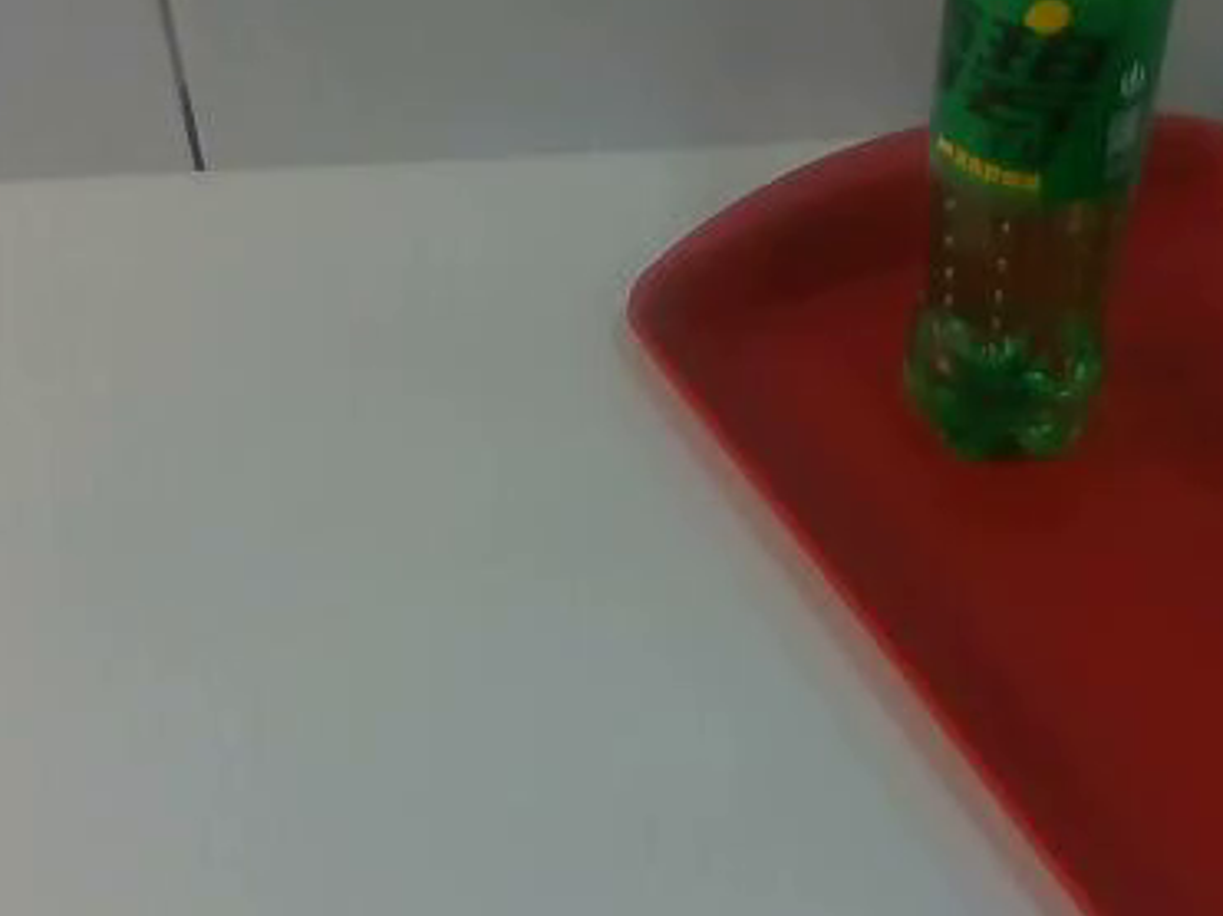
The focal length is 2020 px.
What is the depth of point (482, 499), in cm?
62.1
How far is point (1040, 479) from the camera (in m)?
0.629
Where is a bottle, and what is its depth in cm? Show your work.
Location: (1059, 4)
Edges: (932, 173), (1129, 196)
Apparent size = √((1129 − 932)² + (196 − 173)²) = 198 px
Physical size ≈ 5.6 cm
Distance = focal length × physical size / apparent size = 2020 × 5.6 / 198 = 57.1 cm
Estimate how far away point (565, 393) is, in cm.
65.8
